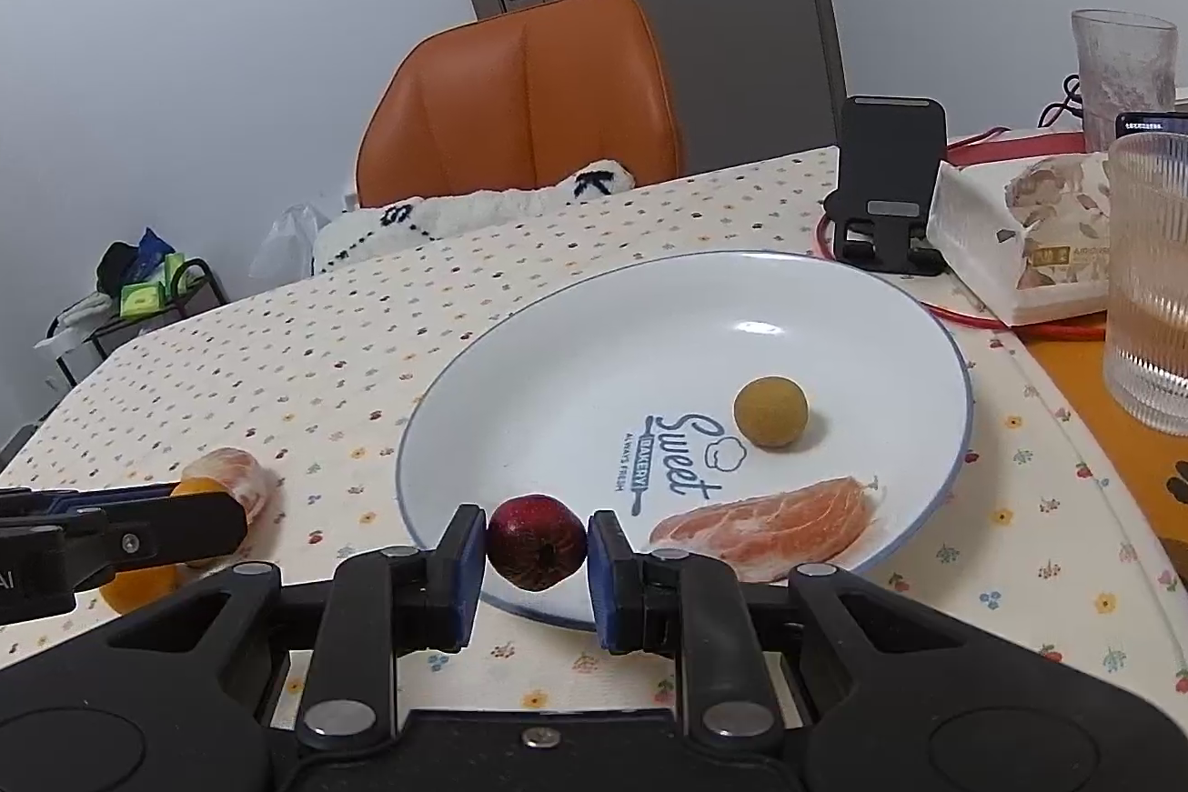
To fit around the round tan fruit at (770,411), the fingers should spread 3 cm.
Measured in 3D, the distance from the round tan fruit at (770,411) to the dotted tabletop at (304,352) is 33 cm.
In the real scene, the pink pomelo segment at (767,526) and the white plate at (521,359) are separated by 15 cm, point to point.
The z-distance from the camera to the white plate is 30 cm.
